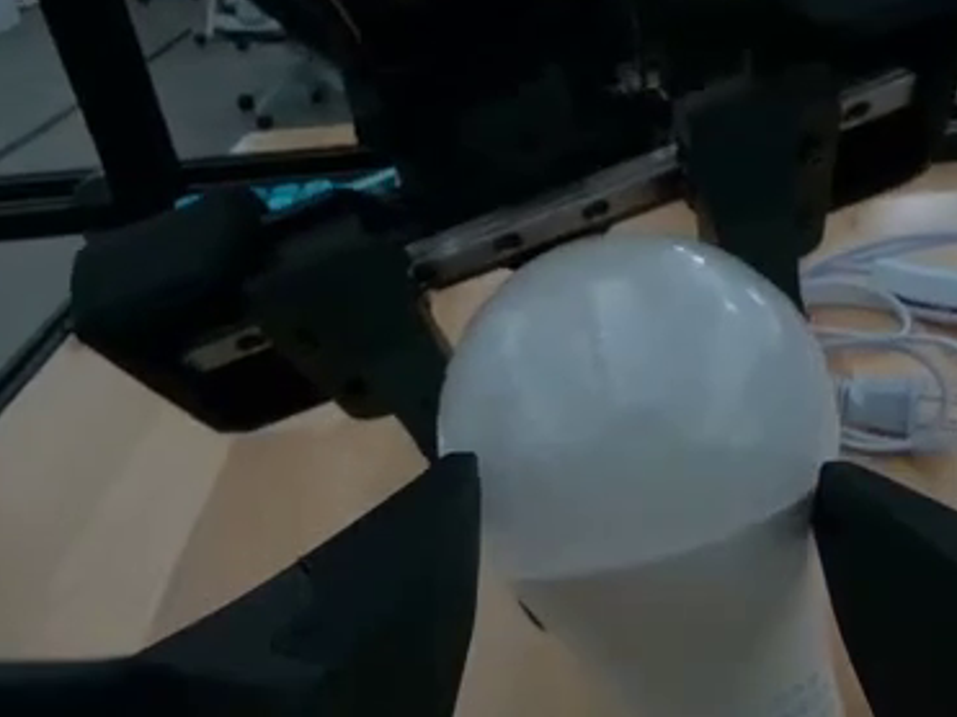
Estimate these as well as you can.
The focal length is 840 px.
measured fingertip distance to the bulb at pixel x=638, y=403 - 0.5 in
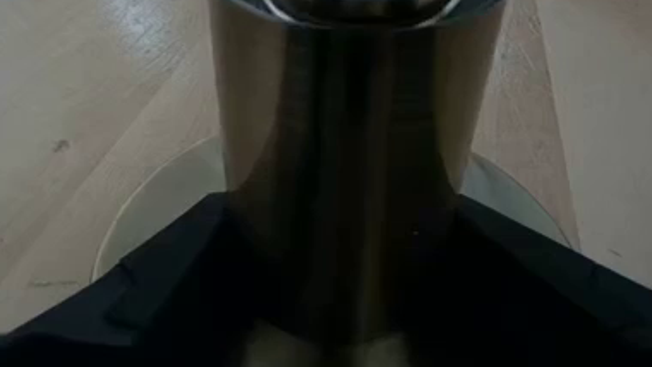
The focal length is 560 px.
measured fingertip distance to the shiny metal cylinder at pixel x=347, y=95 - 1.9 in
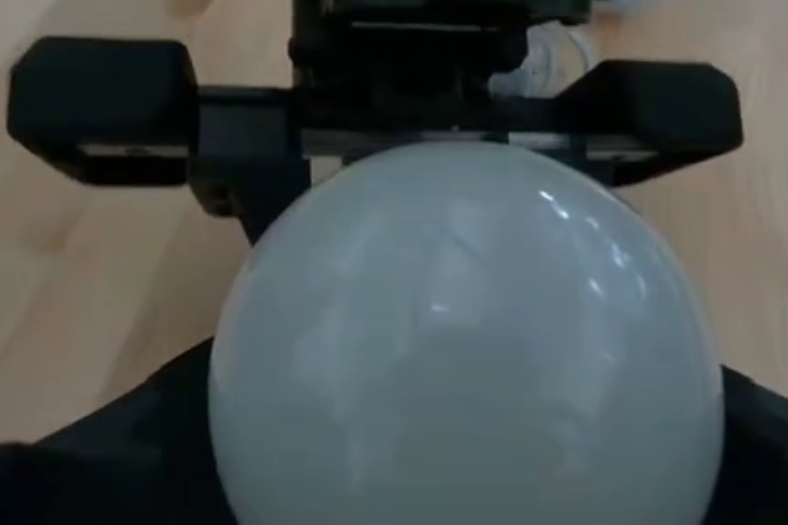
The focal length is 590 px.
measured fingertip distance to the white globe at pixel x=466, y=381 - 2.0 in
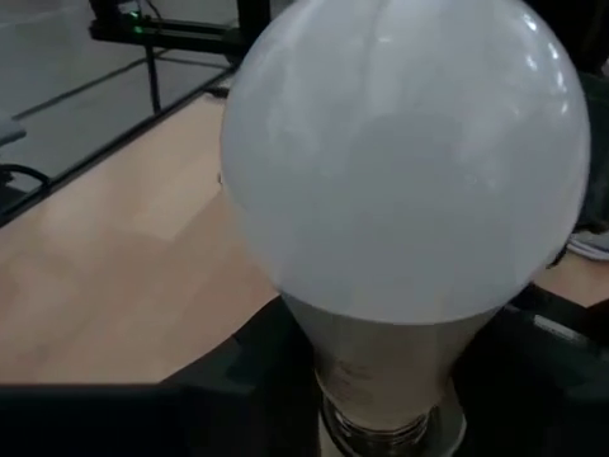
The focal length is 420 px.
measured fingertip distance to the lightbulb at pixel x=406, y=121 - 2.6 in
